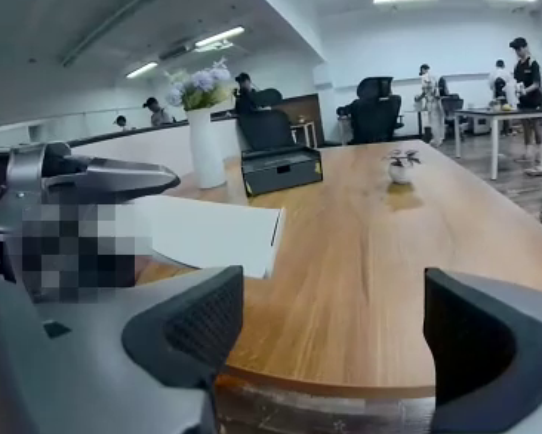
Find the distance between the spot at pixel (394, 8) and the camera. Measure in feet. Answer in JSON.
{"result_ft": 9.3}
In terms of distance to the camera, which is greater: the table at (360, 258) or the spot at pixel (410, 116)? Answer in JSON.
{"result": "spot at pixel (410, 116)"}
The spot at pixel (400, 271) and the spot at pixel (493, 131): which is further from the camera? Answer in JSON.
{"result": "spot at pixel (493, 131)"}
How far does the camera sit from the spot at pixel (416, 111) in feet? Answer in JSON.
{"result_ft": 11.9}
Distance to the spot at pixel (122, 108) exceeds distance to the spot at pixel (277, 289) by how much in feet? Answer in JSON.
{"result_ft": 16.0}
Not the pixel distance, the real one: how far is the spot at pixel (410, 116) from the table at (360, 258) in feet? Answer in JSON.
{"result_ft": 16.4}
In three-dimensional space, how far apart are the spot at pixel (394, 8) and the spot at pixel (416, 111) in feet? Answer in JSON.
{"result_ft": 7.8}
